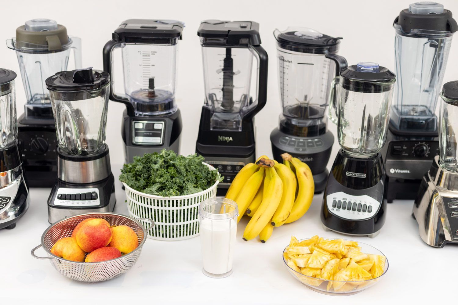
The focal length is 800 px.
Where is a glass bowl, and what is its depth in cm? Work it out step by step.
Position in the image: (341, 284)
Edges: (294, 277), (386, 272)
Size in pixels = √((386 − 294)² + (277 − 272)²) = 92 px
Physical size ≈ 18.7 cm
Depth = focal length × physical size / size in pixels = 800 × 18.7 / 92 = 162.6 cm
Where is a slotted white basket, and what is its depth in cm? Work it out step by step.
Position in the image: (168, 212)
Edges: (129, 212), (215, 196)
Size in pixels = √((215 − 129)² + (212 − 196)²) = 87 px
Physical size ≈ 19.5 cm
Depth = focal length × physical size / size in pixels = 800 × 19.5 / 87 = 179.3 cm
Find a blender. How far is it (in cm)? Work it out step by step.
Position in the image: (416, 95)
Edges: (402, 197), (428, 1)
Size in pixels = √((428 − 402)² + (197 − 1)²) = 198 px
Physical size ≈ 48.0 cm
Depth = focal length × physical size / size in pixels = 800 × 48.0 / 198 = 193.9 cm
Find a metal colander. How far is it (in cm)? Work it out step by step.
Position in the image: (91, 267)
Edges: (31, 253), (143, 244)
Size in pixels = √((143 − 31)² + (253 − 244)²) = 112 px
Physical size ≈ 22.8 cm
Depth = focal length × physical size / size in pixels = 800 × 22.8 / 112 = 162.9 cm
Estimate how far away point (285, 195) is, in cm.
185.5
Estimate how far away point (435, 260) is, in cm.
175.5
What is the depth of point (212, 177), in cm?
182.2
